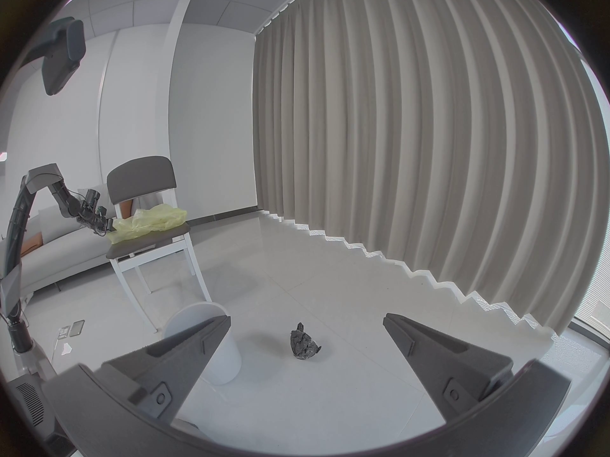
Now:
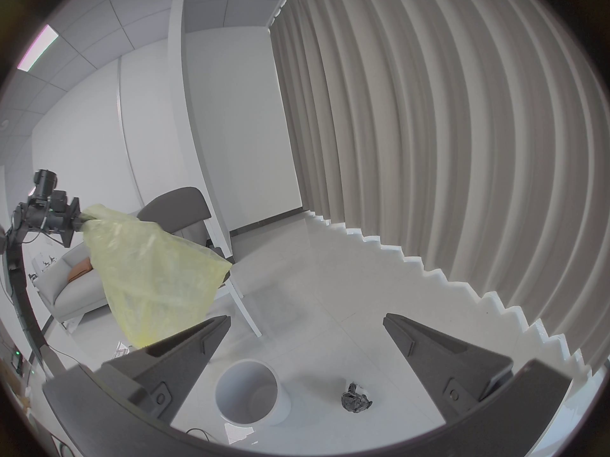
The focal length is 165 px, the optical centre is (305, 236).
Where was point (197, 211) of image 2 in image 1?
[164, 179]
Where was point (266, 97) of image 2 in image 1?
[239, 99]
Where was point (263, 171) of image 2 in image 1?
[224, 167]
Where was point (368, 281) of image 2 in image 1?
[314, 261]
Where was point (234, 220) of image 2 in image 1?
[190, 211]
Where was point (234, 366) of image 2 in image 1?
[186, 310]
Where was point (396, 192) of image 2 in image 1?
[340, 188]
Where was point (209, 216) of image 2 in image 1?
[174, 185]
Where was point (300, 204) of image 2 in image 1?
[256, 203]
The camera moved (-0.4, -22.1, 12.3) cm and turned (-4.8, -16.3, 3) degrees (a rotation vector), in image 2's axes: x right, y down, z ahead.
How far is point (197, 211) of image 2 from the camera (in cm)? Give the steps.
Same point in image 1: (164, 179)
Lens distortion: too large to triangulate
Estimated depth ≈ 78.0 cm
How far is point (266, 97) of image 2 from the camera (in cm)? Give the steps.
Same point in image 1: (239, 99)
Lens distortion: too large to triangulate
Estimated depth ≈ 172.0 cm
